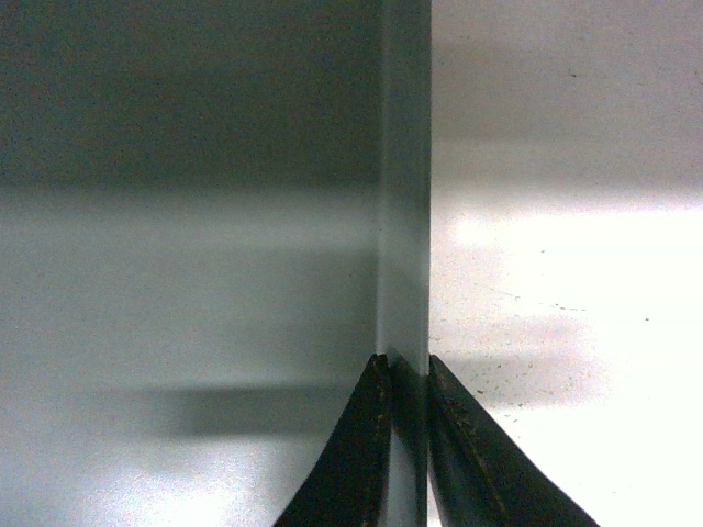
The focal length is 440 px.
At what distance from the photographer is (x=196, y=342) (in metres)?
0.105

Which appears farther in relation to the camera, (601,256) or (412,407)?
(601,256)

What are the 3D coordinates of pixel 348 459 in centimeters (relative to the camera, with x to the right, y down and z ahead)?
(-0.2, 2.9, 6.8)

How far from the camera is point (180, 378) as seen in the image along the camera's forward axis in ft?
0.340

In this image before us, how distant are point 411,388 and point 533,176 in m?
0.065

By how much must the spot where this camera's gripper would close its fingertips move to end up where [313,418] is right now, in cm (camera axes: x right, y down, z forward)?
(-2.0, 1.3, 0.3)

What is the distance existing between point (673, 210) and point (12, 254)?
16.9 centimetres

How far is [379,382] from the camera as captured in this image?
0.278 feet

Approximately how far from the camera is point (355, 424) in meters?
0.075

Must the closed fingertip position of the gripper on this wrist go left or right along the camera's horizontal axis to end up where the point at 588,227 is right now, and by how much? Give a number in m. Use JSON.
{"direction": "right", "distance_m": 0.051}

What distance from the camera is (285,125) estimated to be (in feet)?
0.359

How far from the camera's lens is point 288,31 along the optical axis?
0.112 meters

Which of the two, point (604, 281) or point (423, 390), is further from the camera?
point (604, 281)

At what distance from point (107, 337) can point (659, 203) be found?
145 mm

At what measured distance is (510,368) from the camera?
0.110 metres

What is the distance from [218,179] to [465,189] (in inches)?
2.47

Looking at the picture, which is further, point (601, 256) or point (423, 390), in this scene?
point (601, 256)

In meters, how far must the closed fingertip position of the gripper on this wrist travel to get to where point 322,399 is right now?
0.020

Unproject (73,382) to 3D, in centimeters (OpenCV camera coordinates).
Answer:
(-6.8, 2.7, 10.4)

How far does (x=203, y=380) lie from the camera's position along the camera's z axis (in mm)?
104

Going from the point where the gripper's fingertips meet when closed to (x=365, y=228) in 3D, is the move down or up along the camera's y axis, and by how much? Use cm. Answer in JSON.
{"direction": "up", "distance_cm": 3.3}

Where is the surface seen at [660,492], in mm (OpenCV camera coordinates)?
(74, 55, 107)

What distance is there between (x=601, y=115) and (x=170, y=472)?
143mm

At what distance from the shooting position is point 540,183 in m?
0.115

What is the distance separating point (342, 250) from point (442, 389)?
4.1 centimetres
